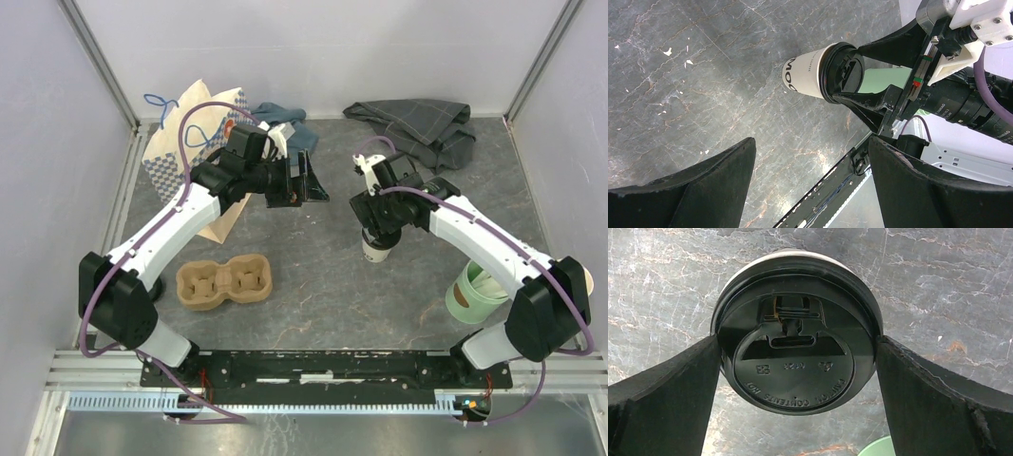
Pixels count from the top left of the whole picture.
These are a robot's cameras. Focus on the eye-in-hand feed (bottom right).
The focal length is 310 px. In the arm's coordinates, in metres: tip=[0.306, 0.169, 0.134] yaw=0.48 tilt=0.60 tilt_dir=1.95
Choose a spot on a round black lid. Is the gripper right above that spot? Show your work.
Round black lid: at (795, 349)
Spot straight below the gripper: (797, 342)
Gap right in the picture ≈ -0.001 m
Gap up in the picture ≈ -0.003 m
Picture right, in the arm's axes = (cos(yaw), sin(yaw)) = (cos(0.48), sin(0.48)) = (0.887, 0.462)
Picture up, in the arm's axes = (-sin(yaw), cos(yaw)) = (-0.462, 0.887)
Move = gap right · picture right + gap up · picture up = -0.001 · (0.887, 0.462) + (-0.003) · (-0.462, 0.887) = (0.000, -0.003) m
Goal = tip + move = (0.306, 0.169) + (0.000, -0.003) = (0.306, 0.166) m
Length of the move = √(0.000² + (-0.003)²) = 0.003 m
Lined up (within 0.02 m)? 0.003 < 0.02, so yes
